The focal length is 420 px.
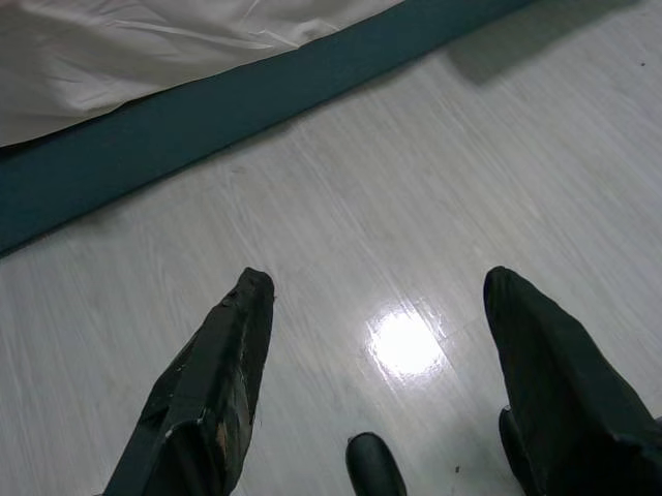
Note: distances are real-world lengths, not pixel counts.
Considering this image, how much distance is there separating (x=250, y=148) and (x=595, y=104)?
2.292 ft

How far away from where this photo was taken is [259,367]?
3.58 inches

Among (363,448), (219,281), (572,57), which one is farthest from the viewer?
(572,57)

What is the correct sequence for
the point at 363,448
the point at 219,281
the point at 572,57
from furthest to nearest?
1. the point at 572,57
2. the point at 219,281
3. the point at 363,448

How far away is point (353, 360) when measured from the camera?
664 millimetres

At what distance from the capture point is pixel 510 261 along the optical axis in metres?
0.714

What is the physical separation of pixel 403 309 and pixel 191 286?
0.367 m

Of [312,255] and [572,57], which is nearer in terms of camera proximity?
[312,255]

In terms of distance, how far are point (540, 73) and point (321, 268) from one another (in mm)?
623

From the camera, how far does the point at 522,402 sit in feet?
0.270

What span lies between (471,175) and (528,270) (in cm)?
20.3

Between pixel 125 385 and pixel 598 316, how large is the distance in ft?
2.534

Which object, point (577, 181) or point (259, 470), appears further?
point (577, 181)

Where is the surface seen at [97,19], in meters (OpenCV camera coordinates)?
(-0.274, -0.259, 0.467)

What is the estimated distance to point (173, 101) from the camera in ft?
2.045

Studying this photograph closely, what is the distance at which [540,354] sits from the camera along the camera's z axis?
0.254 ft

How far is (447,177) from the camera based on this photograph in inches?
30.74

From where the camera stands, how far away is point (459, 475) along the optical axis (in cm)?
59.8

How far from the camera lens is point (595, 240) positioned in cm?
72.3

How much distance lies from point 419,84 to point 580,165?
1.163 feet

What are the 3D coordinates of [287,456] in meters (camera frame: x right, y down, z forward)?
(-0.077, 0.313, 0.618)

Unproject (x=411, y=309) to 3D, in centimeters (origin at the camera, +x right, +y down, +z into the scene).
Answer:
(12.1, 10.4, 68.9)
